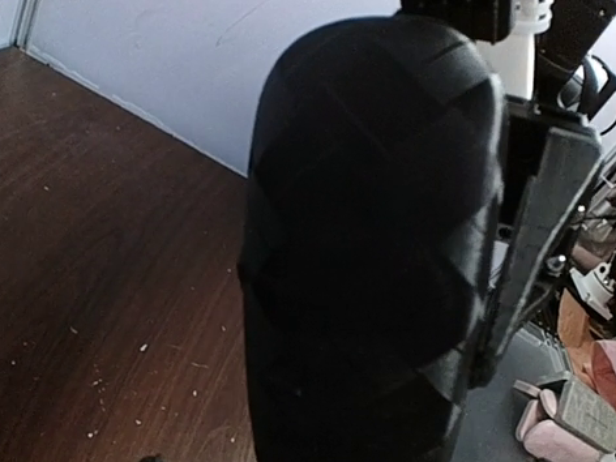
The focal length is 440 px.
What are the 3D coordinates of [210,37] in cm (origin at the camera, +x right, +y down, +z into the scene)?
(-15.8, -30.9, 64.7)

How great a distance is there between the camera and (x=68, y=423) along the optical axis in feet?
0.962

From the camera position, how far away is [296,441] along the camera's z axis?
4.18 inches

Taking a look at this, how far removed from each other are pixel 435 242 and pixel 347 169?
0.072 ft

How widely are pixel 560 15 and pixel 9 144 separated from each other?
58.7cm

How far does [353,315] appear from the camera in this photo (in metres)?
0.090

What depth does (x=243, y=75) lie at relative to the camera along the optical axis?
67.0 cm

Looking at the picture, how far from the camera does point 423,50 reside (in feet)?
0.254

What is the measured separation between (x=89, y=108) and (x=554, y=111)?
25.94 inches

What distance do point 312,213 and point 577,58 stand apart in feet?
0.558

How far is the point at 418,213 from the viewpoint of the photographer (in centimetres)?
8.0

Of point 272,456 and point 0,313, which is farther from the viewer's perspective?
point 0,313

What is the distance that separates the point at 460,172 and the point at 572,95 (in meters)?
0.222

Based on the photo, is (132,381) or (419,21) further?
(132,381)

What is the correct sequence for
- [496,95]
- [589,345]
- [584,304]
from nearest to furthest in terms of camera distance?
1. [496,95]
2. [589,345]
3. [584,304]

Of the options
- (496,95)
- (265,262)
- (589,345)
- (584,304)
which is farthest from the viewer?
(584,304)

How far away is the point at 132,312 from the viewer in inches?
16.04

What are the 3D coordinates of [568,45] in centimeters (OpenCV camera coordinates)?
(11.9, -9.0, 16.8)

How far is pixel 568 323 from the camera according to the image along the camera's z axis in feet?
3.370

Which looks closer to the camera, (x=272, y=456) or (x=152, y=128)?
(x=272, y=456)

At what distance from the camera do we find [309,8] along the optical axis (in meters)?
0.600

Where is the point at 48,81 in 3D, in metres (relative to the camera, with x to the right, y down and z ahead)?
(-0.424, -0.247, 0.609)

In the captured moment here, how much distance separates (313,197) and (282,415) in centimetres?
5.8
